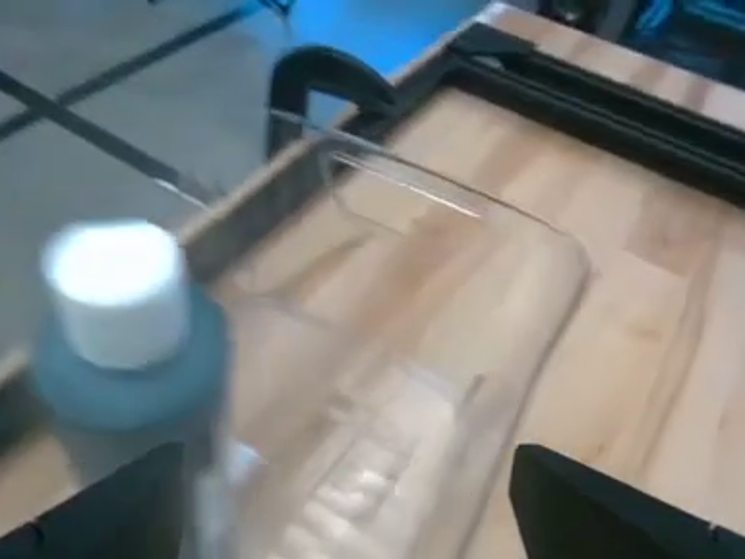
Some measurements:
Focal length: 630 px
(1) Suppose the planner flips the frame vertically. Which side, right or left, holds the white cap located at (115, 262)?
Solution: Left.
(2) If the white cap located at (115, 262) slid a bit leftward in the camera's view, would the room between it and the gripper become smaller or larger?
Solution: Larger.
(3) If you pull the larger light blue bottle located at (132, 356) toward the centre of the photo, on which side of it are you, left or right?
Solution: Right.
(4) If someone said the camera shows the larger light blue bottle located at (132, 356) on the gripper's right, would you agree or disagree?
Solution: Disagree.
